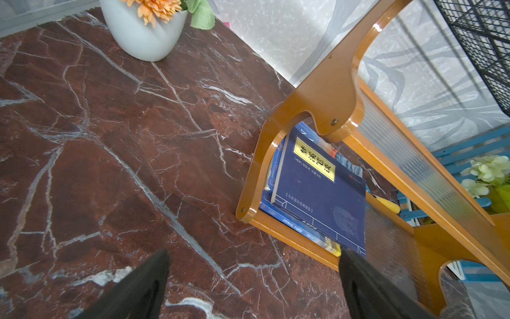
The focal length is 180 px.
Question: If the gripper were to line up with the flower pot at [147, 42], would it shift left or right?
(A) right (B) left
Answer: (B) left

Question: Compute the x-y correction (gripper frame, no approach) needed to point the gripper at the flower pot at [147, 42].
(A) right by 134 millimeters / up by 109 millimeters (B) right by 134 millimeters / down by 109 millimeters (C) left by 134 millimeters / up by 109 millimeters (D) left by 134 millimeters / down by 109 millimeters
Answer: (C) left by 134 millimeters / up by 109 millimeters

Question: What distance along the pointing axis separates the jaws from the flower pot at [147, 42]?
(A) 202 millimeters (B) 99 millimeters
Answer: (A) 202 millimeters

